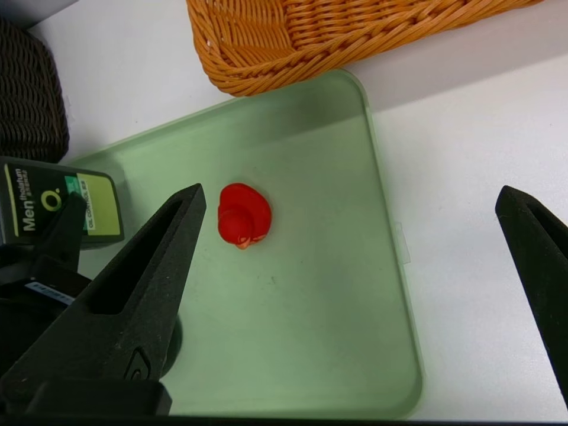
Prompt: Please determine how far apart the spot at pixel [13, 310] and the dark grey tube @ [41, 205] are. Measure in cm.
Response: 7.9 cm

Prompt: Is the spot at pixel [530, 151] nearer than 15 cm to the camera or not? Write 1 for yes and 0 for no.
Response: 0

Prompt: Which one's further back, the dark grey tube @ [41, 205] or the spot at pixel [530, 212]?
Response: the dark grey tube @ [41, 205]

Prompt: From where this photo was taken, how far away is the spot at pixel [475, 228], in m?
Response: 0.260 m

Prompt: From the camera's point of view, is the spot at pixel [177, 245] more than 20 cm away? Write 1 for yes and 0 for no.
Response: 0

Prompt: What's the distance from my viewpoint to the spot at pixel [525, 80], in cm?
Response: 24.8 cm

